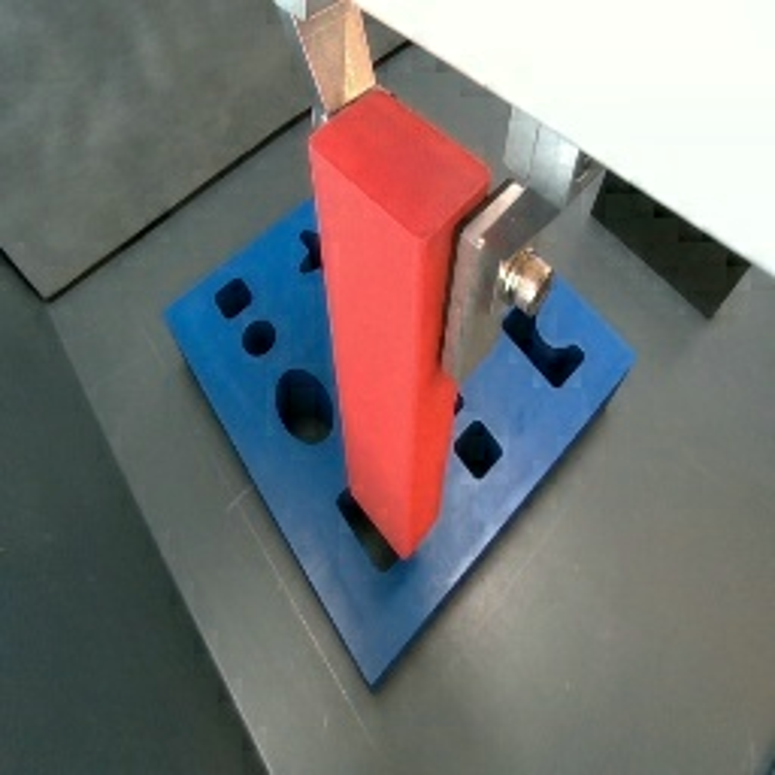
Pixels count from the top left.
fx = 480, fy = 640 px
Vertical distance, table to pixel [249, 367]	0.050 m
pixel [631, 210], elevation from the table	0.024 m
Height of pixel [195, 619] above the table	0.000 m
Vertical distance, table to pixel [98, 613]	0.070 m
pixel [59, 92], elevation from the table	0.078 m
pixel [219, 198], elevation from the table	0.000 m
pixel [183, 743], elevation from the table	0.051 m
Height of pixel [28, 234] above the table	0.034 m
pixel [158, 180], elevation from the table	0.020 m
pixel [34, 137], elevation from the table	0.067 m
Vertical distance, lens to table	0.311 m
